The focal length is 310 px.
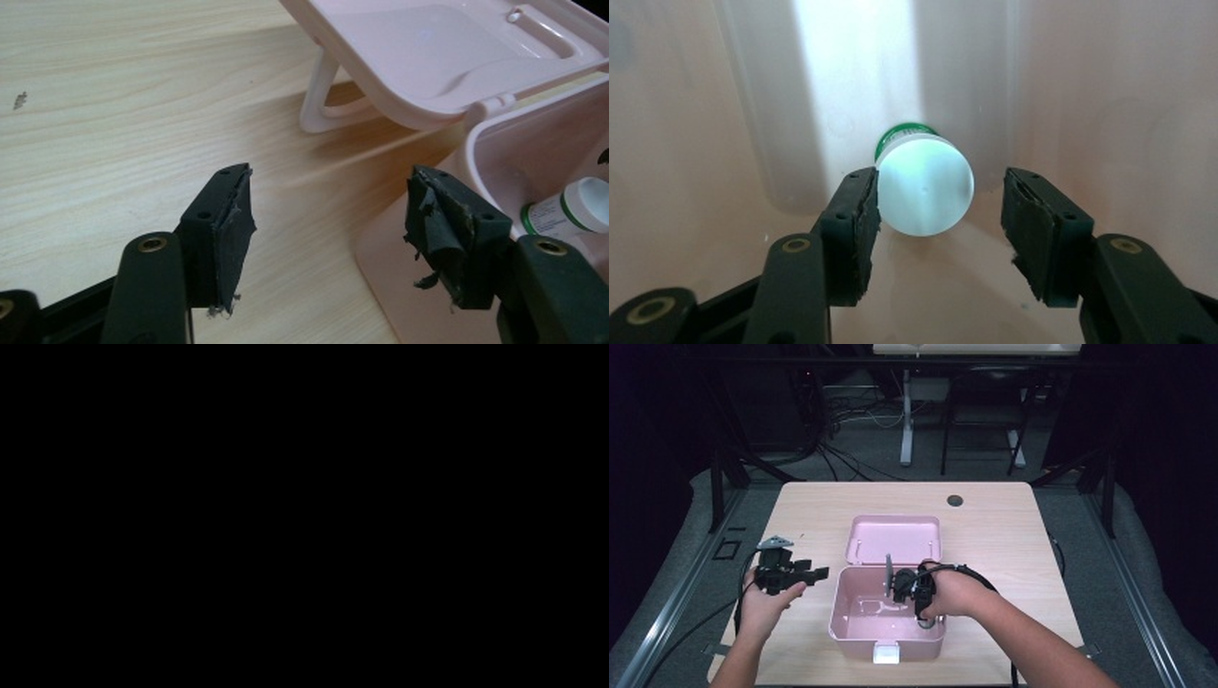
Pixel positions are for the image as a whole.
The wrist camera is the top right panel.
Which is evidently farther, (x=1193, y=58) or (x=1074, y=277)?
(x=1193, y=58)

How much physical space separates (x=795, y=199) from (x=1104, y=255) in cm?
15.4

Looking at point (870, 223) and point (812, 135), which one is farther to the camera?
point (812, 135)

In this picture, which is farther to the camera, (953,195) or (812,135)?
(812,135)

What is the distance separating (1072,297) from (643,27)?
201mm

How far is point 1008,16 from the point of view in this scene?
6.14 inches

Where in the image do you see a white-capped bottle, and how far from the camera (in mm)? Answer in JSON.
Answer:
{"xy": [926, 185], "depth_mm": 94}

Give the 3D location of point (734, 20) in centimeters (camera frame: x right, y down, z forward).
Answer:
(-8.4, -7.1, 14.6)

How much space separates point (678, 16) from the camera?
0.143 meters

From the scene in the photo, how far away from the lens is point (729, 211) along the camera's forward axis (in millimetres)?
173

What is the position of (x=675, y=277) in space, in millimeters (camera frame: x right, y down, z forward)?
(-140, 63, 183)

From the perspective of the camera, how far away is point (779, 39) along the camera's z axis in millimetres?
150

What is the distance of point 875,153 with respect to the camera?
0.559 feet

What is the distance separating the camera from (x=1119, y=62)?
17.0 centimetres

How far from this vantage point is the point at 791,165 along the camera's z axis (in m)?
0.169

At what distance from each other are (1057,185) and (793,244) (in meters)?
0.167

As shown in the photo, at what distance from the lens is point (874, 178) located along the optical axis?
0.317ft

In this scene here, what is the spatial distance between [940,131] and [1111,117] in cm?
10.1
